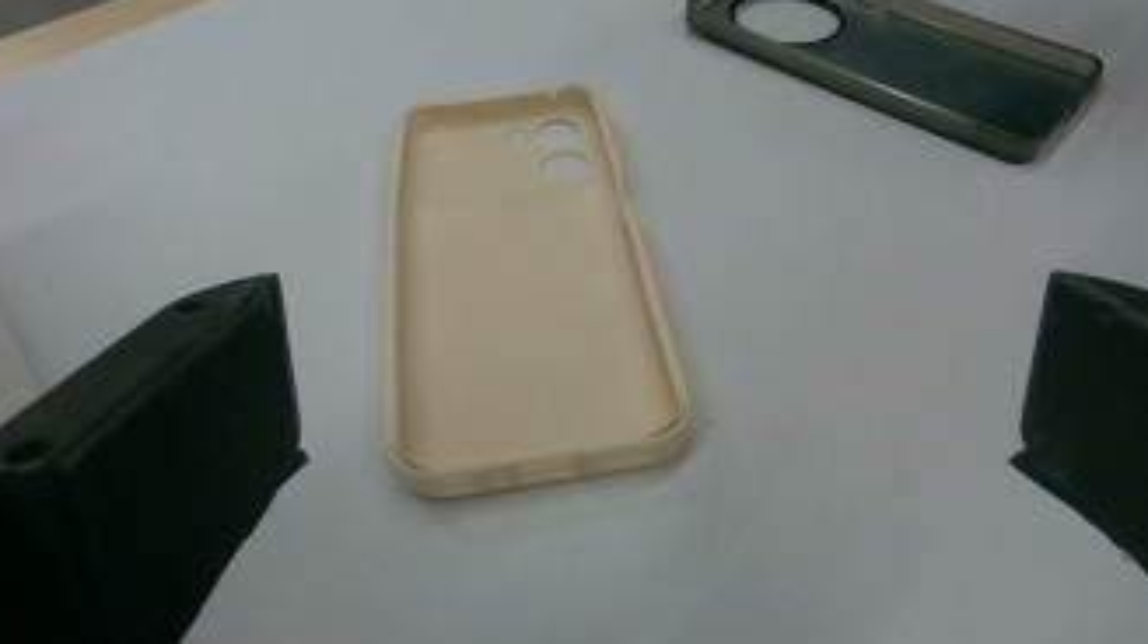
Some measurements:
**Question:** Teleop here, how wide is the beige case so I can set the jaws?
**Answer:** 8.3cm

